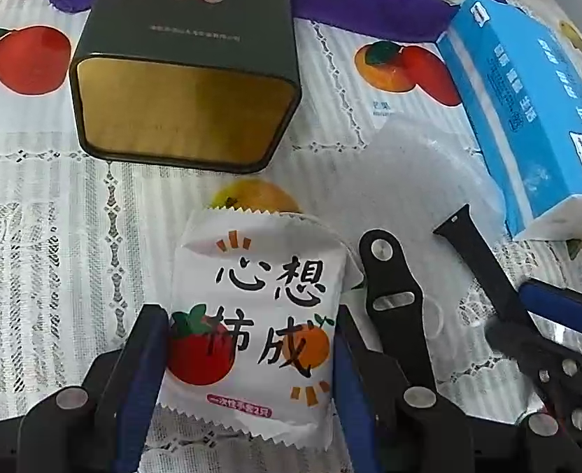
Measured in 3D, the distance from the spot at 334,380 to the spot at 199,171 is 11.2 cm.
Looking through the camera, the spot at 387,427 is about 7.3 cm away.
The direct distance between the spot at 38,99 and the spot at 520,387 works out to 27.4 cm.
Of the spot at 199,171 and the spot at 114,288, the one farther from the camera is the spot at 199,171.
